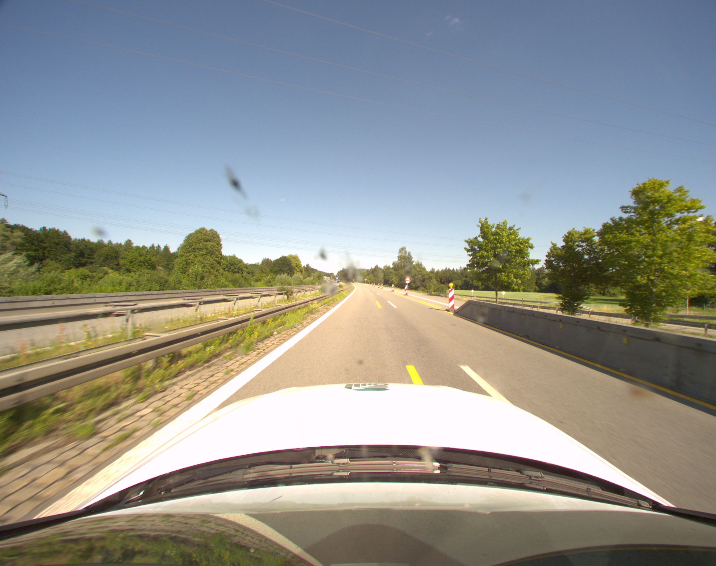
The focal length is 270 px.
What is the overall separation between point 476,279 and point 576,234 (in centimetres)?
1090

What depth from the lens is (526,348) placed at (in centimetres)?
590

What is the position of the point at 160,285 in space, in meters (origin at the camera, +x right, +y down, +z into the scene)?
(-17.90, 0.38, 23.68)

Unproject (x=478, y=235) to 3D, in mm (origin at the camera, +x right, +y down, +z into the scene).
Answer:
(10639, -4126, 24581)

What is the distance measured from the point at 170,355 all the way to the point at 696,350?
24.8ft

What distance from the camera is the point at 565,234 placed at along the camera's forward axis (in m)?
17.2

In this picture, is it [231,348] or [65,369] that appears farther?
[231,348]

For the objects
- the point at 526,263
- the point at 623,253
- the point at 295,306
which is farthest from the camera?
the point at 526,263

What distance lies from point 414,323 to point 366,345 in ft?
12.4

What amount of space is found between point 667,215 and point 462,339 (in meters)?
12.7

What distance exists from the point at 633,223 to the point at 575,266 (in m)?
4.55

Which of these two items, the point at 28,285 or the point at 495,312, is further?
the point at 28,285

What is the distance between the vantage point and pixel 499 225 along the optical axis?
26443 millimetres

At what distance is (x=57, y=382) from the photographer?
8.67 feet

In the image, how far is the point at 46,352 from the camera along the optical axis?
3.61 metres

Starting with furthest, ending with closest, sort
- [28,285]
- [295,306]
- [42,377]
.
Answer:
[28,285] → [295,306] → [42,377]

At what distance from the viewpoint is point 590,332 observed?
5.19 metres

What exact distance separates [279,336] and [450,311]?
29.1ft

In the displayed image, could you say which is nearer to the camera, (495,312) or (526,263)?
(495,312)

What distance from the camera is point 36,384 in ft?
8.18

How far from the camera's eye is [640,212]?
1246 cm

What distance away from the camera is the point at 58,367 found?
2.61m

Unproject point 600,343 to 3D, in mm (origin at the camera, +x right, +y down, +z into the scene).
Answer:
(4377, 1134, 4936)
